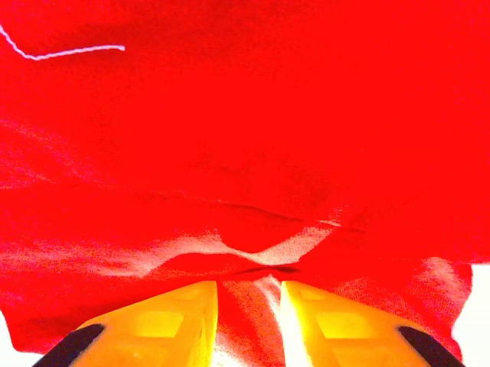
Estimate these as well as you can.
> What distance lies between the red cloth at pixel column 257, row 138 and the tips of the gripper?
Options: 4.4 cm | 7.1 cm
4.4 cm
